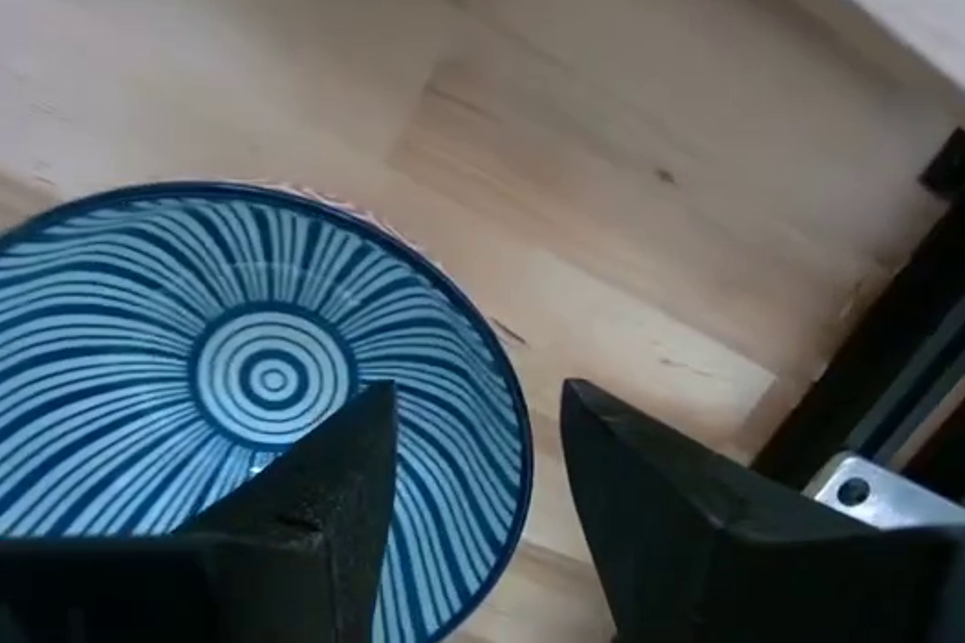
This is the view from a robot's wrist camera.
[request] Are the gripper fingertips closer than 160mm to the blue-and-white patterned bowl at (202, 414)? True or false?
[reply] True.
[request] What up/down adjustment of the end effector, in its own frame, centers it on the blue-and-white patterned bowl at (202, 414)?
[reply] 24mm down.
